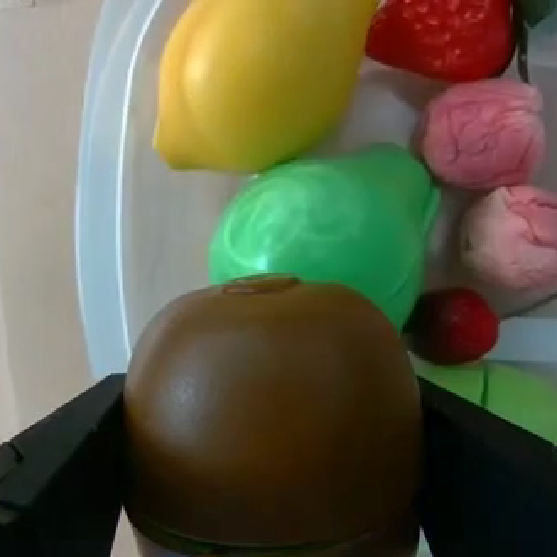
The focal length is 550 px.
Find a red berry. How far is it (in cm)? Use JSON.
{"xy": [451, 328], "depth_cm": 13.3}
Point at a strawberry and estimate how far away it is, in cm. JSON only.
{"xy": [444, 39], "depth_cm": 12.4}
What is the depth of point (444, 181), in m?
0.13
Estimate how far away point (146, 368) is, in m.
0.08
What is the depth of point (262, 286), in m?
0.09
